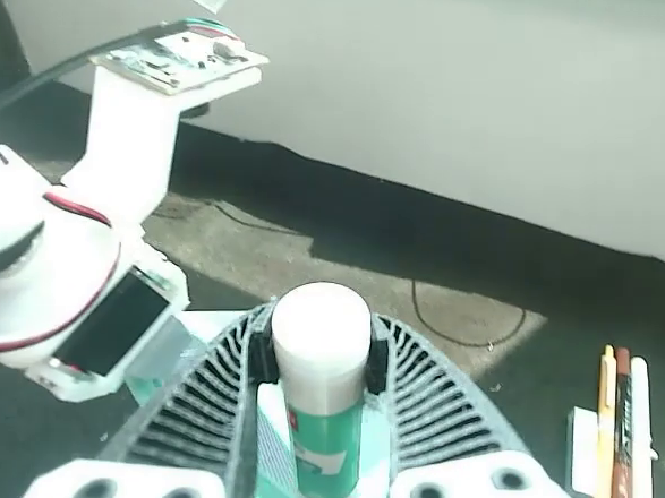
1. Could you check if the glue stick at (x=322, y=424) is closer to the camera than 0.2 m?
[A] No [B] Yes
[B]
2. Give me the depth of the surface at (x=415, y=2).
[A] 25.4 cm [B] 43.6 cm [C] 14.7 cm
[B]
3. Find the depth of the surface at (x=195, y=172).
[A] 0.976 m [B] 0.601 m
[B]
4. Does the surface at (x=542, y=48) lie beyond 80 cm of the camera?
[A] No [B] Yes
[A]
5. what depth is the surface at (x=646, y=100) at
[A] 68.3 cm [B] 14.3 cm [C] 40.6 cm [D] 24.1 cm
[C]
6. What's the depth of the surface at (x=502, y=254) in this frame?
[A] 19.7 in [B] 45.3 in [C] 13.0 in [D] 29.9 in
[A]
